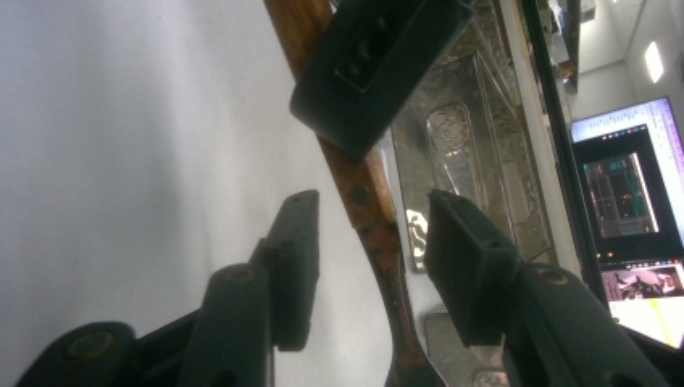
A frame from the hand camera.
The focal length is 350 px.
- How far into the scene is the monitor @ 626,189, counting from the camera?
- Approximately 1.880 m.
- How far into the scene is point 121,174, counting from the camera?
- Approximately 0.105 m.
- How far into the scene is point 221,129, counting from the camera?
- Approximately 0.141 m.
- How far into the scene is point 460,263, counting from the camera?
- Approximately 0.077 m.
- How far into the scene is point 292,187, counting from the camera?
- Approximately 0.170 m.
- How far into the scene is point 265,65, counting from the camera?
- Approximately 0.171 m.
